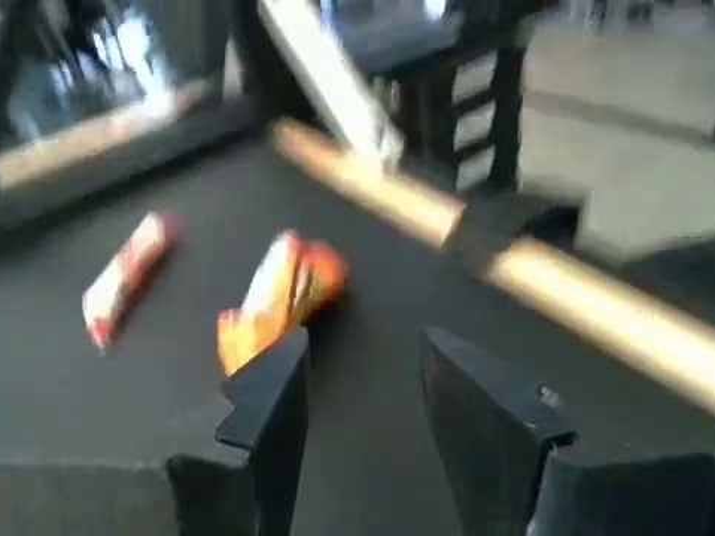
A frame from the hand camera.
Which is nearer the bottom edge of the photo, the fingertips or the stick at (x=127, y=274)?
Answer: the fingertips
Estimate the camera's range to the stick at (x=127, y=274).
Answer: 23.4 cm
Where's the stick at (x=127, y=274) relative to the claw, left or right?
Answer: left
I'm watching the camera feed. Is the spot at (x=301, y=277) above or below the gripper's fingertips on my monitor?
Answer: above
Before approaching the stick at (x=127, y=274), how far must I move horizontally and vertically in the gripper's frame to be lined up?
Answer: 10.7 cm to the left, then 2.5 cm down
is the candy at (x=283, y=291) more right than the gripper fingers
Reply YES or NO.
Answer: NO
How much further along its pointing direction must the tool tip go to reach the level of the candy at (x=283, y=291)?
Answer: 6.2 cm
